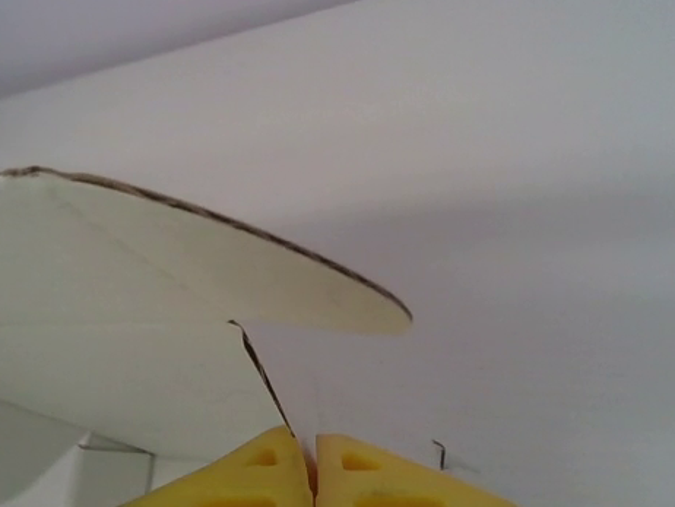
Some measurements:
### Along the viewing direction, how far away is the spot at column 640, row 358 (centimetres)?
Around 25 centimetres

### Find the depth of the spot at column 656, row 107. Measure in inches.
Around 13 inches

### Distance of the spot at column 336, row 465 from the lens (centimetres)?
Around 8 centimetres

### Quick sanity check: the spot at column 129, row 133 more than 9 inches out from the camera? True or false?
True

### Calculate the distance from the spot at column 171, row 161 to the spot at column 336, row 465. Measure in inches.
Around 17 inches

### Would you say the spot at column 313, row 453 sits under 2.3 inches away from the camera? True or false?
False

